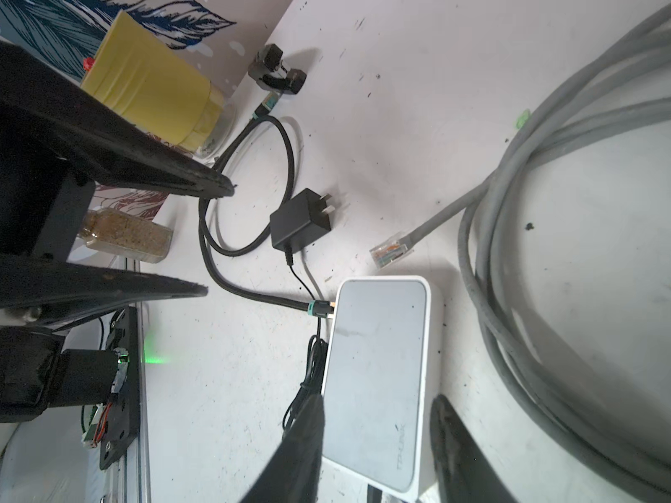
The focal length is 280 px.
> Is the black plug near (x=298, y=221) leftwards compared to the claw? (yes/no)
yes
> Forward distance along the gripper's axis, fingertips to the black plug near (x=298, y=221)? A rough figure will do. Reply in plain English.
Moving straight along its axis, the tool tip reaches the level of the black plug near (x=298, y=221) after 16 centimeters.
